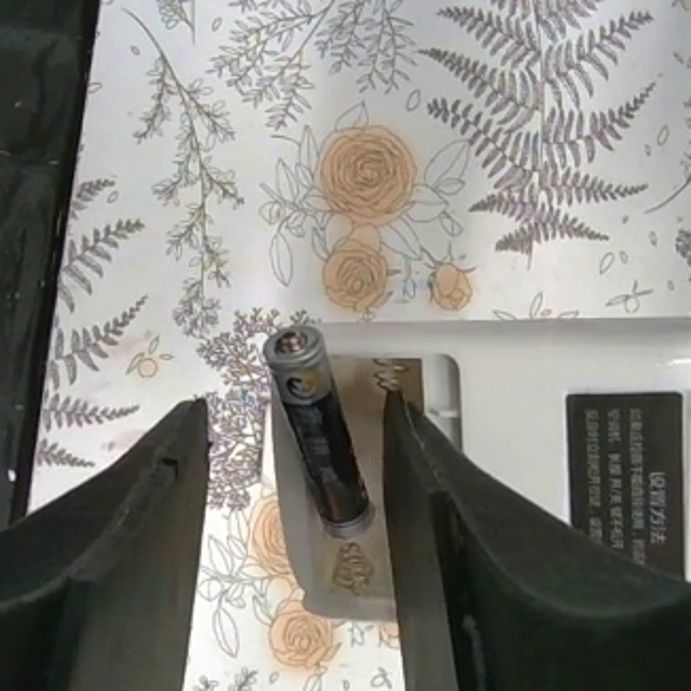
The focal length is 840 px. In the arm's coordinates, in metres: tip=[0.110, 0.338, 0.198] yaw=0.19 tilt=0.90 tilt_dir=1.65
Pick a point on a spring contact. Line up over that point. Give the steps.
Spring contact: at (403, 384)
Going straight down, the gripper lands at: (296, 417)
Error right in the image ≈ 0.017 m
Error up in the image ≈ 0.007 m
Image right, in the arm's axes = (cos(yaw), sin(yaw)) = (cos(0.19), sin(0.19)) = (0.982, 0.189)
Image up, in the arm's axes = (-sin(yaw), cos(yaw)) = (-0.189, 0.982)
Move = error right × image right + error up × image up = 0.017 × (0.982, 0.189) + 0.007 × (-0.189, 0.982) = (0.015, 0.010) m
Target = tip + move = (0.110, 0.338) + (0.015, 0.010) = (0.125, 0.348) m
Length of the move = √(0.015² + 0.010²) = 0.018 m
Lined up before moving (within 0.02 m)? 0.018 < 0.02, so yes
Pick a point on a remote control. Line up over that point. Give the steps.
Remote control: at (622, 439)
Going straight down, the gripper lands at: (296, 417)
Error right in the image ≈ 0.047 m
Error up in the image ≈ -0.001 m
Image right, in the arm's axes = (cos(yaw), sin(yaw)) = (cos(0.19), sin(0.19)) = (0.982, 0.189)
Image up, in the arm's axes = (-sin(yaw), cos(yaw)) = (-0.189, 0.982)
Move = error right × image right + error up × image up = 0.047 × (0.982, 0.189) + (-0.001) × (-0.189, 0.982) = (0.046, 0.008) m
Target = tip + move = (0.110, 0.338) + (0.046, 0.008) = (0.156, 0.346) m
Length of the move = √(0.046² + 0.008²) = 0.047 m
Lined up before moving (within 0.02 m)? 0.047 ≥ 0.02, so no
